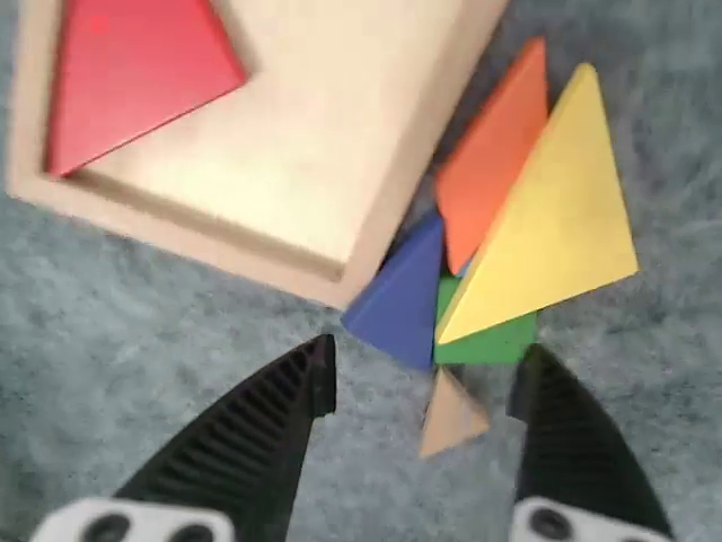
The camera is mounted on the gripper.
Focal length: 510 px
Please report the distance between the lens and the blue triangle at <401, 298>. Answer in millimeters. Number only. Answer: 169
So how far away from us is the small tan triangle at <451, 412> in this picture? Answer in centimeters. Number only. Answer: 19.9
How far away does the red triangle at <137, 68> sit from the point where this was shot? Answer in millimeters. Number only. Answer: 144
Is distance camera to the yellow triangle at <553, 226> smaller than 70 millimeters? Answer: no
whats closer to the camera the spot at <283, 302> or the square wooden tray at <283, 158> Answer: square wooden tray at <283, 158>
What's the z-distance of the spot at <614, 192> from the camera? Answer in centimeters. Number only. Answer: 15.1
